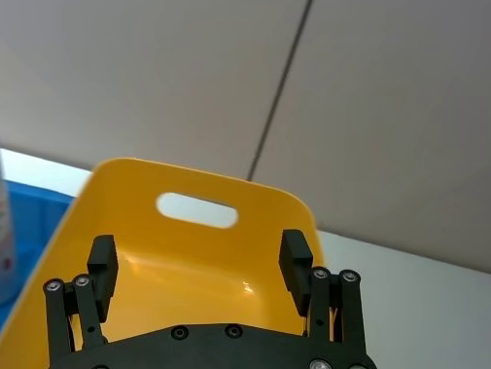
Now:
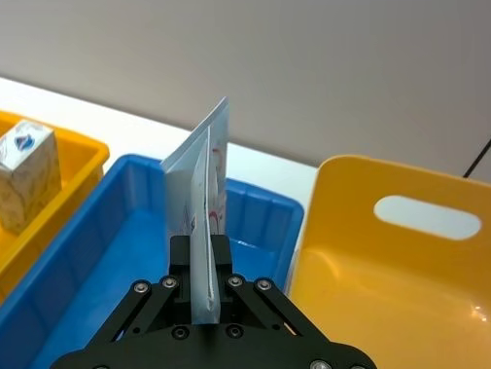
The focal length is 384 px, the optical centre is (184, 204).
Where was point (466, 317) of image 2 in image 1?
[242, 294]
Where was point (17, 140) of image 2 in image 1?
out of view
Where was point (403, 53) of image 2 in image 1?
[181, 80]
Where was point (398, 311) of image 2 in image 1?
[185, 295]
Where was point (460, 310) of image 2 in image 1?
[236, 288]
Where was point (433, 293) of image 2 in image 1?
[216, 278]
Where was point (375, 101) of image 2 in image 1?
[168, 121]
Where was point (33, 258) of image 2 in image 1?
out of view
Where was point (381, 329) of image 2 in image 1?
[170, 312]
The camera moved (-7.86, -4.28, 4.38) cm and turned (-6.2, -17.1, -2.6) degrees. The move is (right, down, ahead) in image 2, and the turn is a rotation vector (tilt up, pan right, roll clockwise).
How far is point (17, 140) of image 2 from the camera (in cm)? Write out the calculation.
Match in image 1: out of view, so can't triangulate
Depth ≈ 33.2 cm
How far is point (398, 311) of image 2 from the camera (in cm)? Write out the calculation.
Match in image 1: (185, 295)
Lens distortion: small
Corrected for the turn = (185, 295) rotated by (6.2, 17.1, 2.6) degrees = (299, 257)
Disparity in x = 299 - 398 = -99 px
Pixels from centre = 299 - 184 = 115 px
Depth = (focal length * move right - pixels from centre * move ahead) / disparity = (384 * (-7.86) - 115 * 4.38) / (-99) = (-3018.24 - 503.7) / (-99) = -3521.94 / (-99) = 35.6 cm
